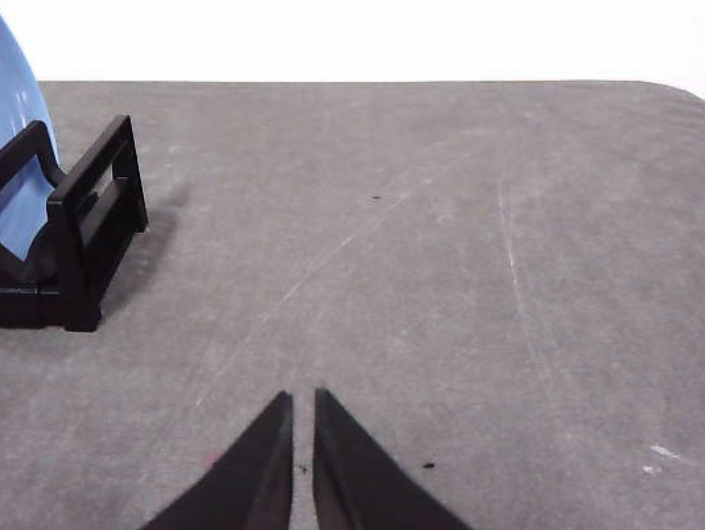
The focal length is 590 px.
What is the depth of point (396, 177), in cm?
47.7
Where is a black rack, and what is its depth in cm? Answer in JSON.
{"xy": [57, 286], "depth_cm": 31.7}
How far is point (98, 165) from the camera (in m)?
0.324
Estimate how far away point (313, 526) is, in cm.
22.3
